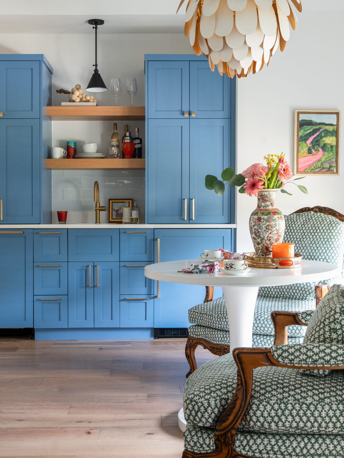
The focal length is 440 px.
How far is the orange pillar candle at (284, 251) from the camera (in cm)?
229.9
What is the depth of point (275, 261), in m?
2.289
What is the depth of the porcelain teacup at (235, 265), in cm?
208.4
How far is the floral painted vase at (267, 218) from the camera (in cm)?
237.5
